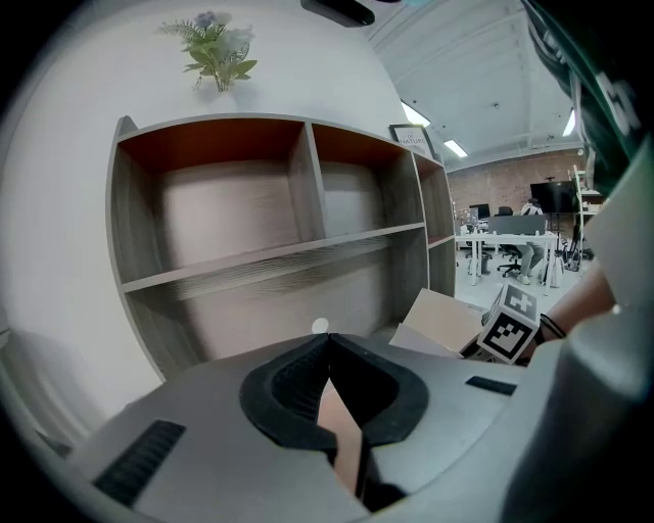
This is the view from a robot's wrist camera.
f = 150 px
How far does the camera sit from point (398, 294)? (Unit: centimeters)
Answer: 52.5cm from the camera.
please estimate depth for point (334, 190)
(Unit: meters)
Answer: Roughly 0.401m.
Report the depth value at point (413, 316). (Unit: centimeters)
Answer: Looks like 38.8cm.
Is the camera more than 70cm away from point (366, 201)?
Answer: No
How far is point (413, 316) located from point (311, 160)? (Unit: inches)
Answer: About 17.7in.
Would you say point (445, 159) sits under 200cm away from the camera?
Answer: No
